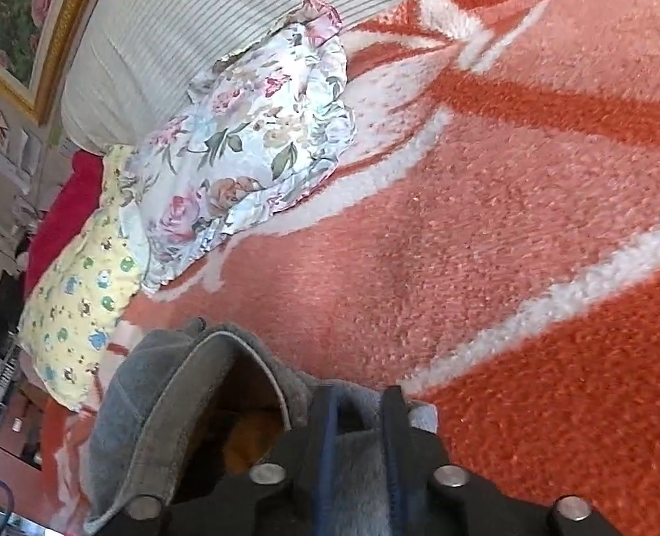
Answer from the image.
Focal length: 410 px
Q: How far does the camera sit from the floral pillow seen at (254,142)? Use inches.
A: 17.9 in
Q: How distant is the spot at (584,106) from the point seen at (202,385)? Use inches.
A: 10.0 in
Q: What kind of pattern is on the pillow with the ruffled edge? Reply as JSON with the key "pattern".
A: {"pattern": "floral"}
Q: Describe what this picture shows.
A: A dark gripper is at a grey fabric item lying on a fuzzy red, pink and white blanket, with several pillows or cushions and part of a framed picture in the background.
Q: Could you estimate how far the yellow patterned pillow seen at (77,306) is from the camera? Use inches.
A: 24.3 in
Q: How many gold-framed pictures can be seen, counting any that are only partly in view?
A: Just one
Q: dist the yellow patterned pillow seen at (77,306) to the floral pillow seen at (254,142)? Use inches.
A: 17.7 in
